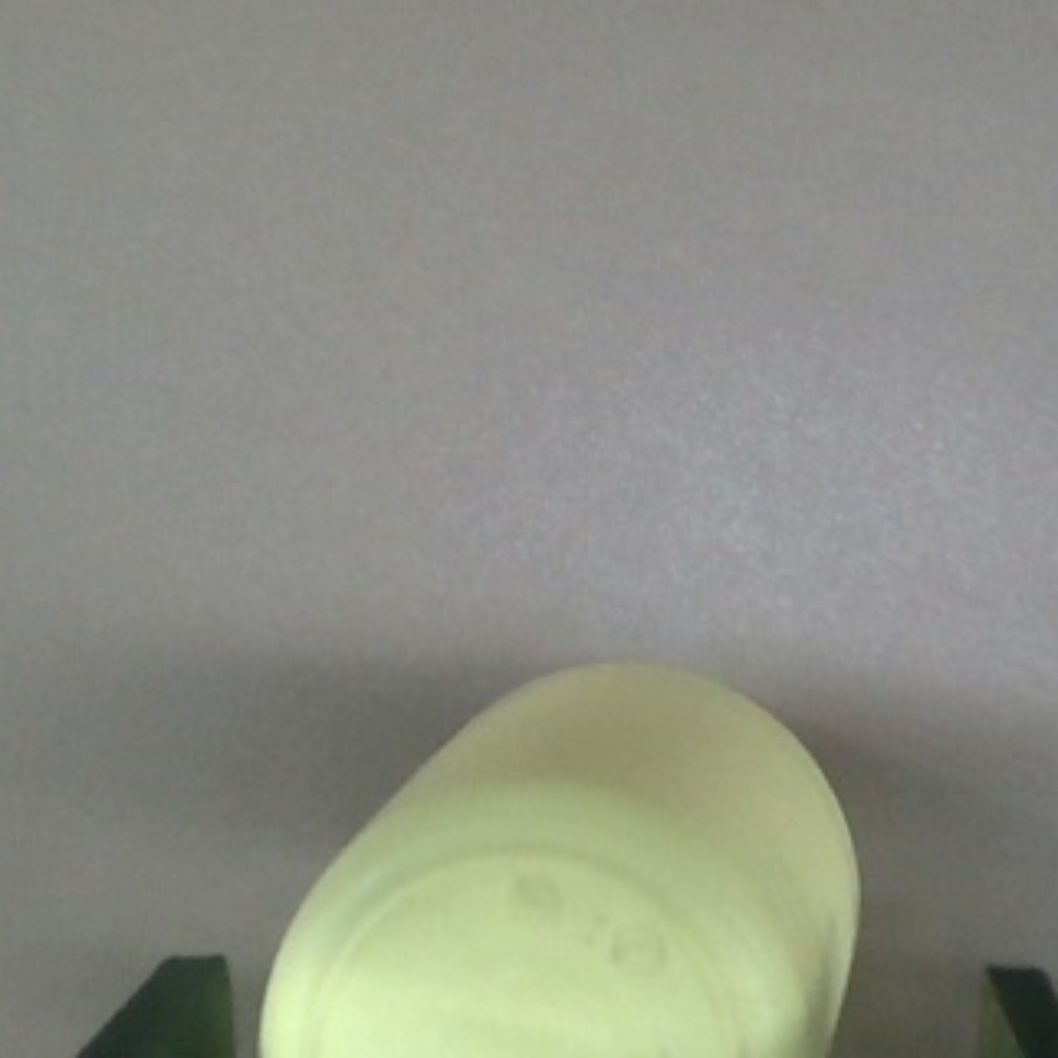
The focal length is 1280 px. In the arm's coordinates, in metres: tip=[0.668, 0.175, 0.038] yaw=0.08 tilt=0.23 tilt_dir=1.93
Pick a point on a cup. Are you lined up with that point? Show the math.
Cup: pixel (550, 1007)
Spot straight below the gripper: (617, 1000)
Error right in the picture ≈ -0.001 m
Error up in the picture ≈ 0.010 m
Picture right, in the arm's axes = (cos(yaw), sin(yaw)) = (cos(0.08), sin(0.08)) = (0.997, 0.080)
Picture up, in the arm's axes = (-sin(yaw), cos(yaw)) = (-0.080, 0.997)
Move = error right × picture right + error up × picture up = -0.001 × (0.997, 0.080) + 0.010 × (-0.080, 0.997) = (-0.002, 0.010) m
Goal = tip + move = (0.668, 0.175) + (-0.002, 0.010) = (0.666, 0.185) m
Distance to move = √((-0.002)² + 0.010²) = 0.010 m
Lined up (within 0.02 m)? 0.010 < 0.02, so yes
